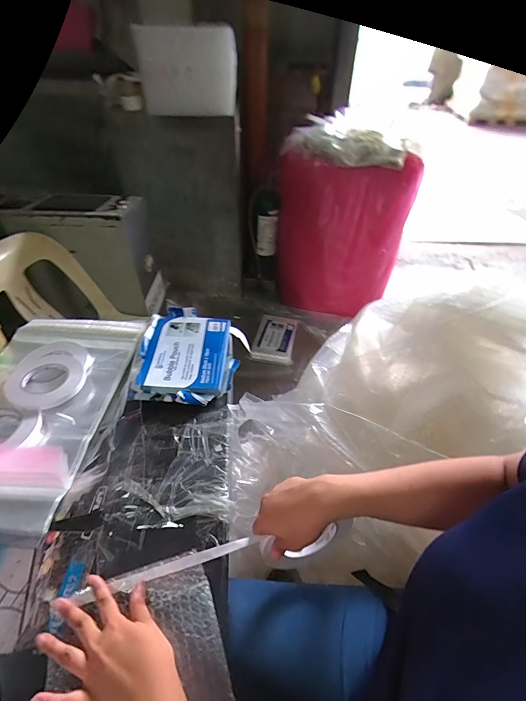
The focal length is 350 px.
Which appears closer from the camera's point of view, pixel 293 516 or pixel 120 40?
pixel 293 516

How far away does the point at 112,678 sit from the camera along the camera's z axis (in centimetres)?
35.1

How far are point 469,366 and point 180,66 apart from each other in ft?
4.294

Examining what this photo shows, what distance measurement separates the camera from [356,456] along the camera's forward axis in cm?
53.2

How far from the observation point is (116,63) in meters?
1.439

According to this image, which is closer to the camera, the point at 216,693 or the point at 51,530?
the point at 216,693

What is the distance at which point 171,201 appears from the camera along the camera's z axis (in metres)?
1.652

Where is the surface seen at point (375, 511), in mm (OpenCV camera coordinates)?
(115, 165, 356)

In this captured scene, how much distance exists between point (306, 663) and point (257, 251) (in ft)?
5.892

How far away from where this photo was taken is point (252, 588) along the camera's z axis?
1.630 ft

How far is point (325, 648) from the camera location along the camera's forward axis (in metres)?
0.412

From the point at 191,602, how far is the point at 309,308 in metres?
1.653

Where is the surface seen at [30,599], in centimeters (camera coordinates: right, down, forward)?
(-29.0, 31.0, 43.4)

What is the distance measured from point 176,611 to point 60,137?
2000 millimetres

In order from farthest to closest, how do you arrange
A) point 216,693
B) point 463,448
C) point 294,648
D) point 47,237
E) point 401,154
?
point 401,154
point 47,237
point 463,448
point 294,648
point 216,693

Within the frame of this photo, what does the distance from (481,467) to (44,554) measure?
1.818ft

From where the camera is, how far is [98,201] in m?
1.161

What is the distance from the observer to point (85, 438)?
22.91 inches

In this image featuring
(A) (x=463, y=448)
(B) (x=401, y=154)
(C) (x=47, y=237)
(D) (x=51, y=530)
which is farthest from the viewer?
(B) (x=401, y=154)

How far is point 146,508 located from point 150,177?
1.499 meters

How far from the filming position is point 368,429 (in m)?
0.553

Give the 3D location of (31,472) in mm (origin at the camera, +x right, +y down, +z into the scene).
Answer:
(-342, 180, 514)

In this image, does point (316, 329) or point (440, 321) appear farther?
point (316, 329)
